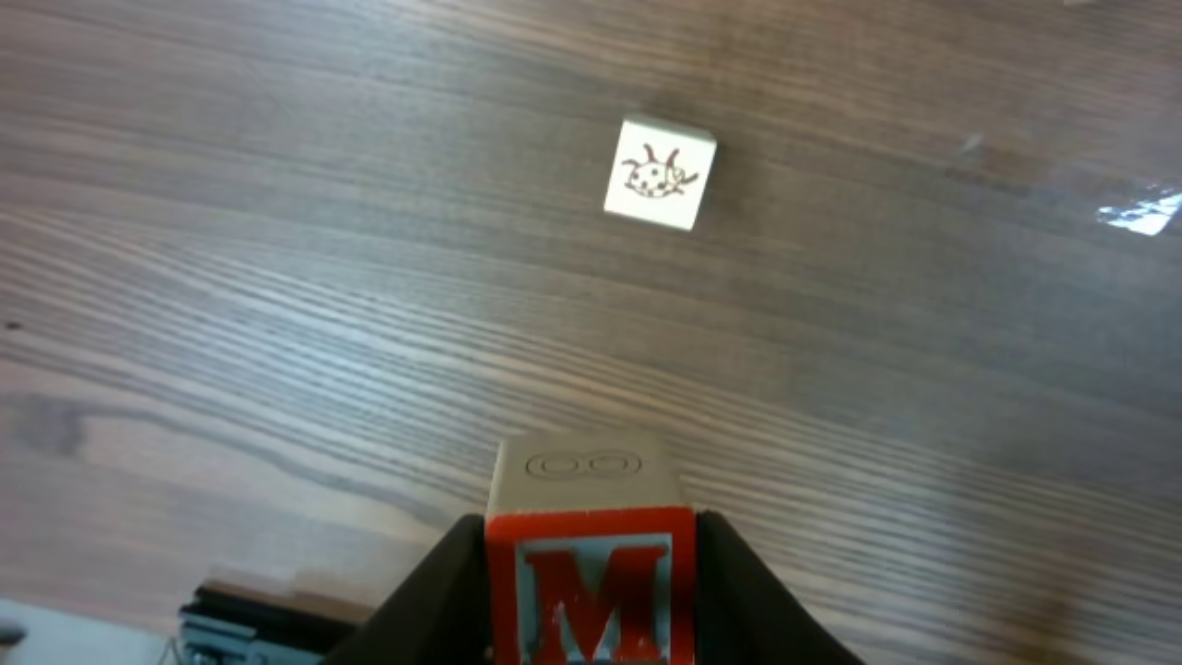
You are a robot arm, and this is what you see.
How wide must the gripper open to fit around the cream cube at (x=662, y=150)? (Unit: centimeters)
2.9 cm

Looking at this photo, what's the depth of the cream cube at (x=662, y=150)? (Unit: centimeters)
18.8 cm

